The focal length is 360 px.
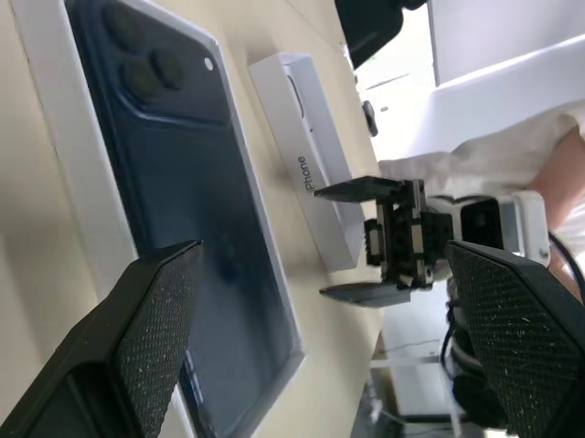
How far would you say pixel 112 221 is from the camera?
0.117m

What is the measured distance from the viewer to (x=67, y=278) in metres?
0.113

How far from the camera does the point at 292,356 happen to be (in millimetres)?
202

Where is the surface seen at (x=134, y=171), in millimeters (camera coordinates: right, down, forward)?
(-56, -18, 126)

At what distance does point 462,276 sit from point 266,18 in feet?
1.147

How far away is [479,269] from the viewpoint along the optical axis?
0.279ft

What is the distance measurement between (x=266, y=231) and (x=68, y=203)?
11.3cm

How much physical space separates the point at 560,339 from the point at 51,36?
0.158m

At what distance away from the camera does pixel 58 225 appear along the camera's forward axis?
0.377 ft

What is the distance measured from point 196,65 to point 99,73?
0.225ft

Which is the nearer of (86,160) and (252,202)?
(86,160)

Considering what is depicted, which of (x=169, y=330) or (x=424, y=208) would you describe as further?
(x=424, y=208)

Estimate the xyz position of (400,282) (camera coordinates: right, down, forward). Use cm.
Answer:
(7.4, 4.2, 24.6)

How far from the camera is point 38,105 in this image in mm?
119

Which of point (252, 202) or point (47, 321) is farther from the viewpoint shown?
point (252, 202)

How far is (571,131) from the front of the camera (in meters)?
0.765

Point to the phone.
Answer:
(174, 209)

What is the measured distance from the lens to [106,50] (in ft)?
0.418
